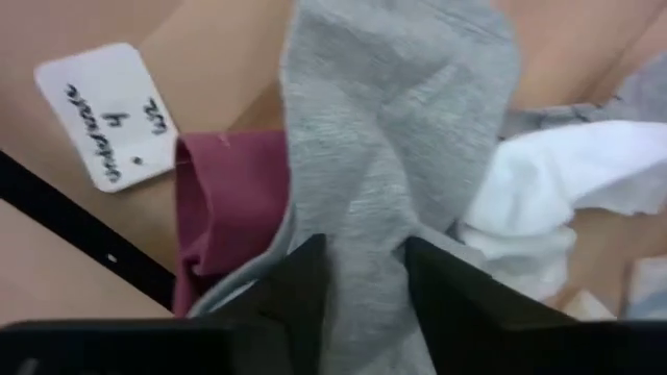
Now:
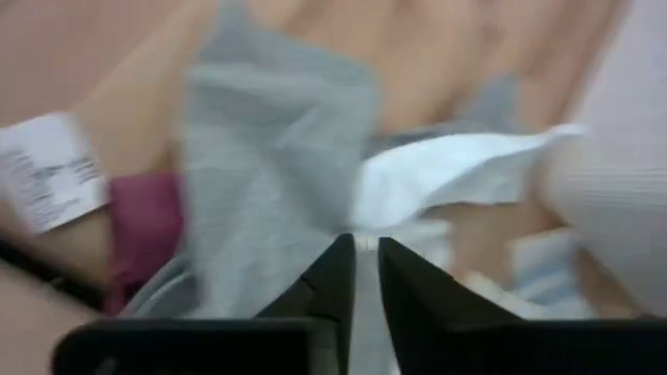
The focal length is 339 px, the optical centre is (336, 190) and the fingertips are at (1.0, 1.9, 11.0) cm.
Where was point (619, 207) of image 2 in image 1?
out of view
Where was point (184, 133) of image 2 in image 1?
[286, 85]
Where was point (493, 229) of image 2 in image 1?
[618, 243]
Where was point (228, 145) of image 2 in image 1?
[338, 104]
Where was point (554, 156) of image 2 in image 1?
out of view
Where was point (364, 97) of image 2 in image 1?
[505, 59]
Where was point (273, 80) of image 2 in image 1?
[398, 23]
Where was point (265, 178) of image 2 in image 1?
[379, 155]
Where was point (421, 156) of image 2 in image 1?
[575, 145]
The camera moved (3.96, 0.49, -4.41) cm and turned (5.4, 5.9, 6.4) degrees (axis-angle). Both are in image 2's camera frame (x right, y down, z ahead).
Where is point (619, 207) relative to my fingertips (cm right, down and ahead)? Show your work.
Match in image 1: out of view, so can't triangulate
Depth by eye ≈ 25.2 cm
Right of the camera ≈ 21.4 cm
Down from the camera ≈ 1.3 cm
Offset = (right, down, depth) - fingertips = (21.4, 1.3, 25.2) - (1.0, 1.9, 11.0) = (20.4, -0.6, 14.2) cm
Would closing now pinch that exact spot? no
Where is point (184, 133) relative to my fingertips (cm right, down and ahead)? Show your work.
Match in image 1: (286, 85)
Lens distortion: small
Without the rotation = (286, 85) rotated by (-5.4, -5.9, -6.4) degrees = (242, 125)
Disparity in x = 242 - 184 = 58 px
Pixels from centre = 242 - 336 = -94 px
Depth = (focal length * move right - pixels from centre * move ahead) / disparity = (339 * 3.96 - (-94) * (-4.41)) / 58 = (1342.44 - 414.54) / 58 = 927.9 / 58 = 16.0 cm
Right of the camera = (x - centre x) * depth / focal length = (184 - 336) * 16.0 / 339 = -7.2 cm
Down from the camera = (y - centre y) * depth / focal length = (133 - 190) * 16.0 / 339 = -2.7 cm
Offset = (right, down, depth) - fingertips = (-7.2, -2.7, 16.0) - (1.0, 1.9, 11.0) = (-8.2, -4.6, 5.0) cm
Would closing now pinch that exact spot? no
